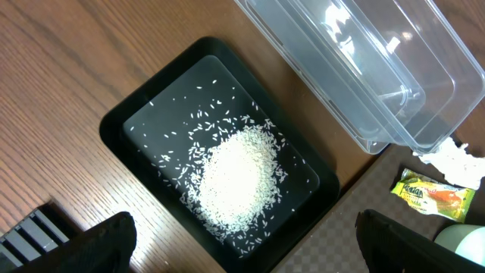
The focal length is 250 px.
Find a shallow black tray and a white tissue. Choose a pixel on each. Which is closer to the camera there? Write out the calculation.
Shallow black tray: pixel (152, 114), depth ≈ 32.5 cm
White tissue: pixel (462, 167), depth ≈ 38.3 cm
Depths: 32.5 < 38.3
Closer to the camera: shallow black tray
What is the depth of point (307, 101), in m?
0.36
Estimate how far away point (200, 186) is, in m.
0.33
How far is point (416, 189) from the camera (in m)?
0.38
